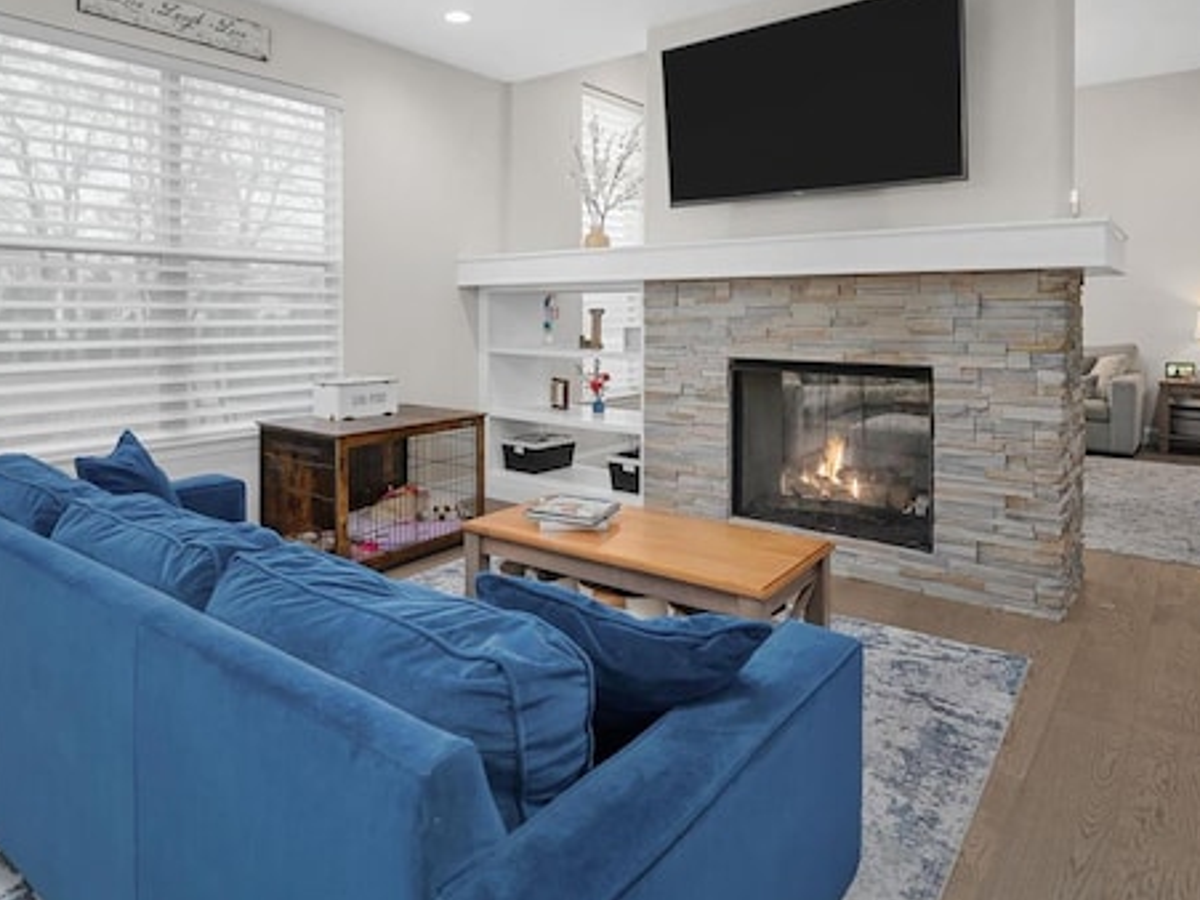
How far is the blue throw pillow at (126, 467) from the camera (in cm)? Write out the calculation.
Opposite edges: (123, 431), (178, 505)
Actual size ≈ 25.5 cm
Apparent size = sqrt((178 - 123)^2 + (505 - 431)^2) = 92 px
Focal length ≈ 860 px
Distance from the camera = focal length * actual size / apparent size = 860 * 25.5 / 92 = 238.4 cm
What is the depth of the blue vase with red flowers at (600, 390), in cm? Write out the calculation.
Opposite edges: (600, 362), (591, 411)
Actual size ≈ 27.9 cm
Apparent size = sqrt((600 - 591)^2 + (411 - 362)^2) = 50 px
Distance from the camera = focal length * actual size / apparent size = 860 * 27.9 / 50 = 479.9 cm
